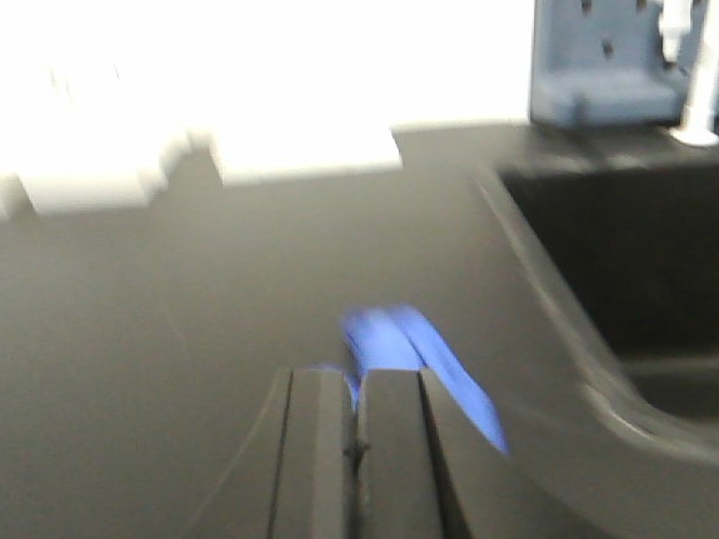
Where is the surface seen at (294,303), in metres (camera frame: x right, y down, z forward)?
(-0.049, 0.026, 0.475)

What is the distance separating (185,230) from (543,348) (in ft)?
1.198

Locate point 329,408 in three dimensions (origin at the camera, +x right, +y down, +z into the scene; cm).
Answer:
(-0.5, 2.3, 10.3)

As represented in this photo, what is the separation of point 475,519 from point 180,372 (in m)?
0.361

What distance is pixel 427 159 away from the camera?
2.403ft

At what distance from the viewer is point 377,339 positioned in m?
0.368

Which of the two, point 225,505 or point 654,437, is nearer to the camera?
point 225,505

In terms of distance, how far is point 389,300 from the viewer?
1.543 ft

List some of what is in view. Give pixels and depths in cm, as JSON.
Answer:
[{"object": "sink", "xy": [655, 256], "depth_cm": 73.1}]

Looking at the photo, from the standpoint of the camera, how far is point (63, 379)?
1.353 feet

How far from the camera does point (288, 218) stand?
619 mm

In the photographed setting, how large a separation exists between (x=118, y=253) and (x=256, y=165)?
0.690 feet

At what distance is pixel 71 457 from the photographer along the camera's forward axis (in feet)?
1.145

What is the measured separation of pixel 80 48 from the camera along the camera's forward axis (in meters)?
0.723

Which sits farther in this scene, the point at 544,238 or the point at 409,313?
the point at 544,238

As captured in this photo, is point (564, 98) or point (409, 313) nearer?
point (409, 313)

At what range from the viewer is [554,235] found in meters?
0.717

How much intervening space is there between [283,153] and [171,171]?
142 mm
